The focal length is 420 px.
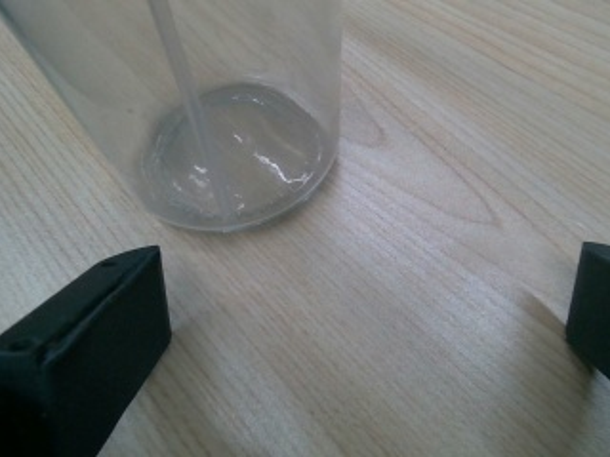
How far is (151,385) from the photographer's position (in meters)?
0.092

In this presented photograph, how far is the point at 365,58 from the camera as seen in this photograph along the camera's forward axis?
141 millimetres

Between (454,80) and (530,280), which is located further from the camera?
(454,80)

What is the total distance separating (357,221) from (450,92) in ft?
0.190

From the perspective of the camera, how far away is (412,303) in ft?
0.320

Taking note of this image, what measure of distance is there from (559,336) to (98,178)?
0.417 ft

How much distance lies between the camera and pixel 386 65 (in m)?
0.139

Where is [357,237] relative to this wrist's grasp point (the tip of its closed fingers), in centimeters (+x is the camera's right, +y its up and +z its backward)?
(-0.1, 0.4, 0.5)

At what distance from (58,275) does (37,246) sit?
11mm

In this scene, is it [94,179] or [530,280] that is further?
[94,179]

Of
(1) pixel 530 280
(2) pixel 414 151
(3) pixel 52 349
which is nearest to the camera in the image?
(3) pixel 52 349

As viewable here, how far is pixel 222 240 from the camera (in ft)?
0.357

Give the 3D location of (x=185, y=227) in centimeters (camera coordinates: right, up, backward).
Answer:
(-3.0, 0.0, -10.8)

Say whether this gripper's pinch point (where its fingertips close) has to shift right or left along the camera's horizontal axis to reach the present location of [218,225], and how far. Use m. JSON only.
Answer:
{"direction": "left", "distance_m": 0.037}

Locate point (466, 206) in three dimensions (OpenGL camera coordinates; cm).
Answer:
(4.4, 0.6, -11.0)

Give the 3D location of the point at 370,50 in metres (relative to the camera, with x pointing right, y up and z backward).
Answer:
(0.023, 0.062, -0.142)

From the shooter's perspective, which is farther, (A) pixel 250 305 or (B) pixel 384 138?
(B) pixel 384 138

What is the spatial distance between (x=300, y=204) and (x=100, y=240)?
0.174 ft

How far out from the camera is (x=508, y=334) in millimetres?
93

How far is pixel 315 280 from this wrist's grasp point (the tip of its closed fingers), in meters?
0.017

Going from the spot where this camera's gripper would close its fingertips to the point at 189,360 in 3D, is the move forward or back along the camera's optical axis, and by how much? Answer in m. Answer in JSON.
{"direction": "back", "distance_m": 0.017}

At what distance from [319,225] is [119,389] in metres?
0.060

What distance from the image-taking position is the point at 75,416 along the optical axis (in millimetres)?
56

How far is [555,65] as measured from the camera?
13.5 centimetres

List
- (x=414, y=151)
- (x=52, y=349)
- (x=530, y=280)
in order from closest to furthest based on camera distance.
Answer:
(x=52, y=349) → (x=530, y=280) → (x=414, y=151)

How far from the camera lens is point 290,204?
0.365 ft
